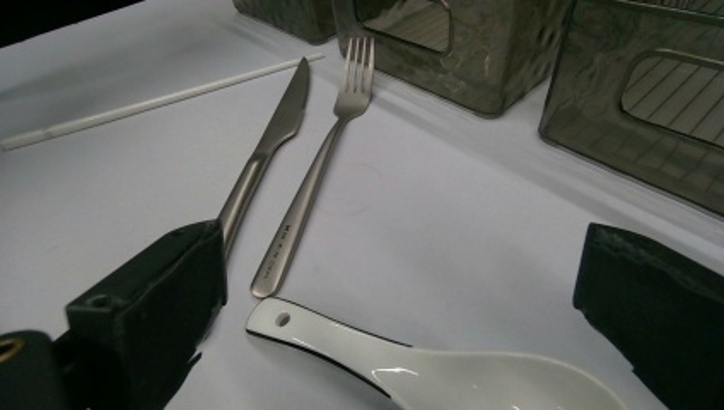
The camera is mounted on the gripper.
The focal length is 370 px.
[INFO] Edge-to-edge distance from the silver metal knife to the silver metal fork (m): 0.019
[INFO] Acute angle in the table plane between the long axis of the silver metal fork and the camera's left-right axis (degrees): 78
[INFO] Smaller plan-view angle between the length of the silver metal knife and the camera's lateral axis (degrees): 80
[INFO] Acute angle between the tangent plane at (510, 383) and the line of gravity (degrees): 74
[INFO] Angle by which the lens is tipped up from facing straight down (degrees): 43
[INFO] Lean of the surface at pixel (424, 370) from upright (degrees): 72
